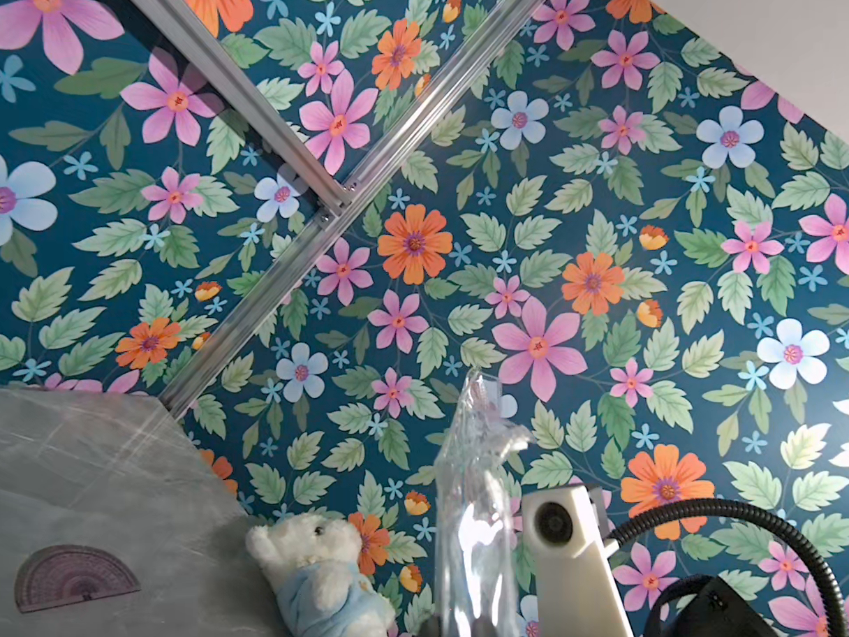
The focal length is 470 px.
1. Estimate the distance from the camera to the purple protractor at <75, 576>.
0.415 metres
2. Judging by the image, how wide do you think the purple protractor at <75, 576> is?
0.053 metres
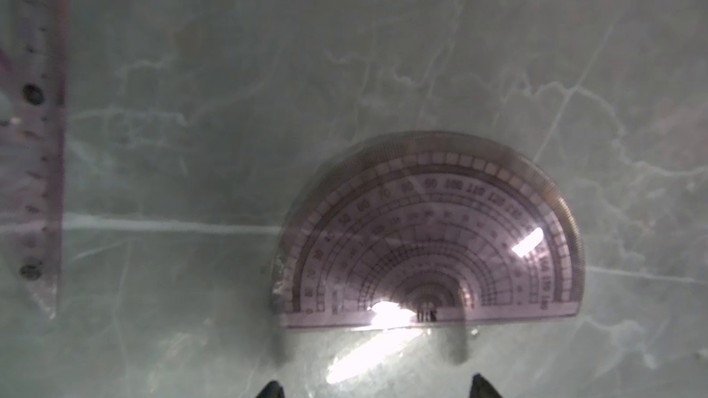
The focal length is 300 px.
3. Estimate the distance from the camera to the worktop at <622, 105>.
0.079 metres
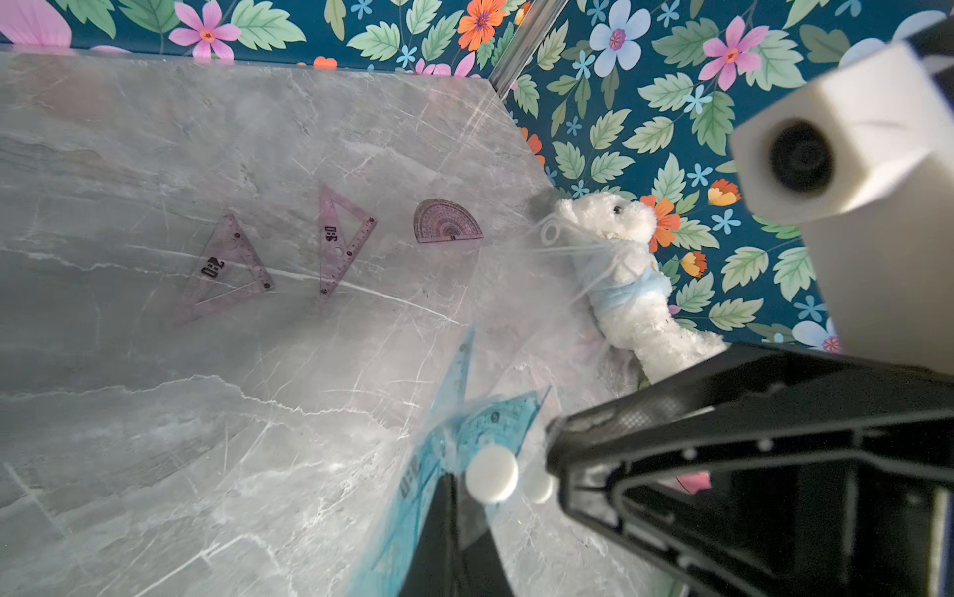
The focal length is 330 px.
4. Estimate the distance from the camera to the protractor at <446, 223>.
0.421 metres
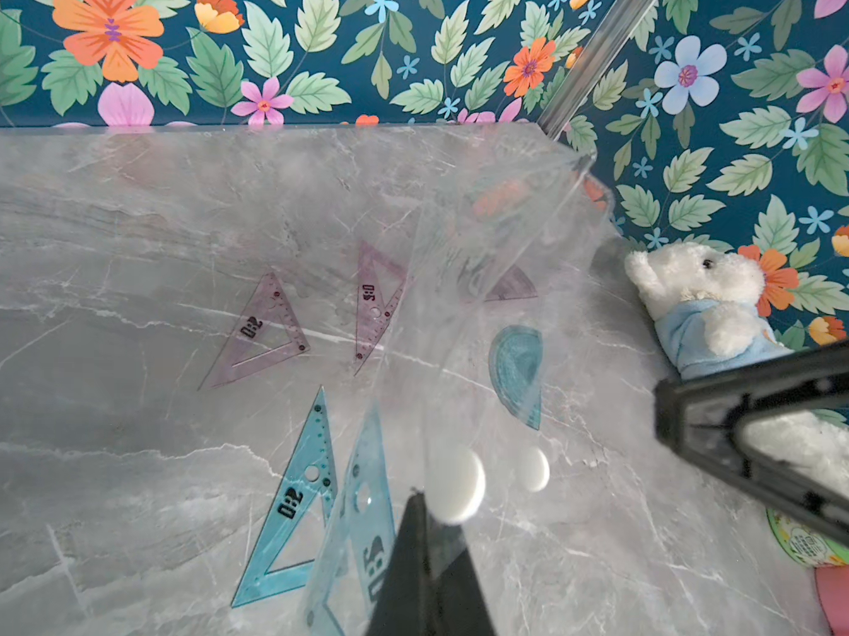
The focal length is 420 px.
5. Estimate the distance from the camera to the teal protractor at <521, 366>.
0.412 metres
